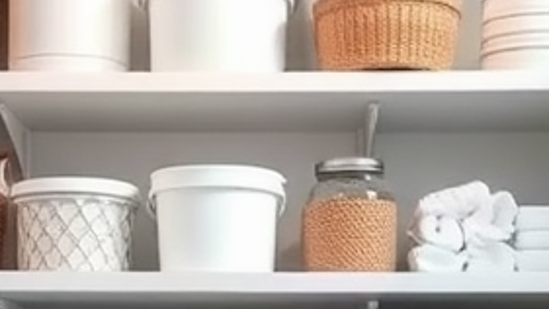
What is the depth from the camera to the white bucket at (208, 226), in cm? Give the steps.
Edges: (149, 203), (285, 203)
Real size parallel to the image plane: about 22.6 cm
Size in the image = 285 - 149 = 136 px
Focal length: about 1400 px
Distance from the camera = focal length * real size / size in the image = 1400 * 22.6 / 136 = 232.6 cm
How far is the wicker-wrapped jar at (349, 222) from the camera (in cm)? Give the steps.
Edges: (349, 157), (349, 273)
Real size parallel to the image plane: about 19.4 cm
Size in the image = 273 - 157 = 116 px
Distance from the camera = focal length * real size / size in the image = 1400 * 19.4 / 116 = 234.1 cm
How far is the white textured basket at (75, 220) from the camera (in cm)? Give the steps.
Edges: (11, 203), (140, 203)
Real size parallel to the image plane: about 21.6 cm
Size in the image = 140 - 11 = 129 px
Distance from the camera = focal length * real size / size in the image = 1400 * 21.6 / 129 = 234.4 cm
